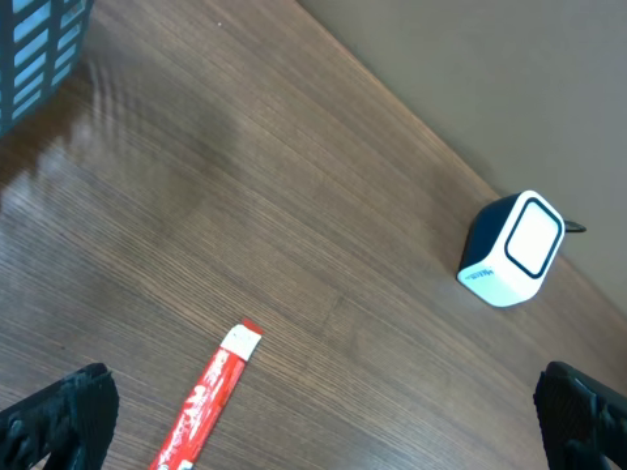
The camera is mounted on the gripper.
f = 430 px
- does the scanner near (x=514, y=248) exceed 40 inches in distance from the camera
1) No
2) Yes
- 1
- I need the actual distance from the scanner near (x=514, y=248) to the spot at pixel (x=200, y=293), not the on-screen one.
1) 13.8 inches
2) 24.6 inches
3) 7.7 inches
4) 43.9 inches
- 1
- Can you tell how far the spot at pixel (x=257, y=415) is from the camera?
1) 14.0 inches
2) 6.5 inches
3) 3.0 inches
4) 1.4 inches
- 1
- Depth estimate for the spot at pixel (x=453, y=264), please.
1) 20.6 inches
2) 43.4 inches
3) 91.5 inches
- 1
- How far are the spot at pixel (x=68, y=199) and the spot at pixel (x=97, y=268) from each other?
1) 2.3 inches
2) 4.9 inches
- 1
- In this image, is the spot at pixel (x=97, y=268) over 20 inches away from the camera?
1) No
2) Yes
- 1
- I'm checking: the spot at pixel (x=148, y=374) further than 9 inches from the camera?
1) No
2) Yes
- 2
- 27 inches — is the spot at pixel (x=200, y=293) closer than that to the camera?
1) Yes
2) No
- 1
